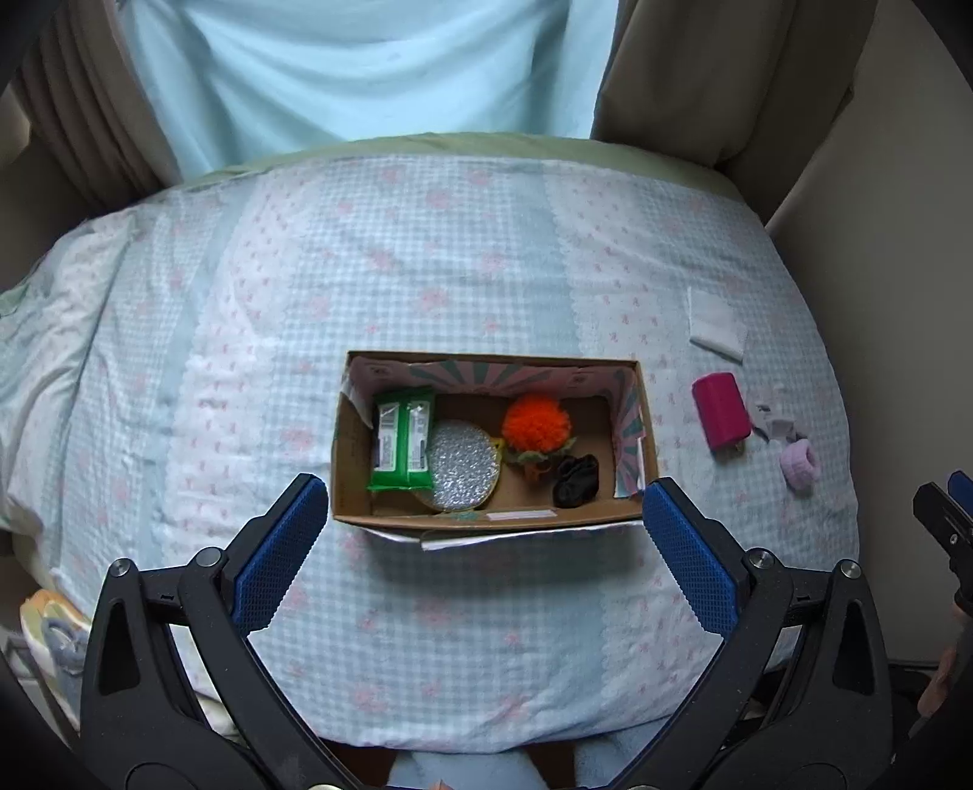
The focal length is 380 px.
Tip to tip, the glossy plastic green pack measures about 11.2cm.
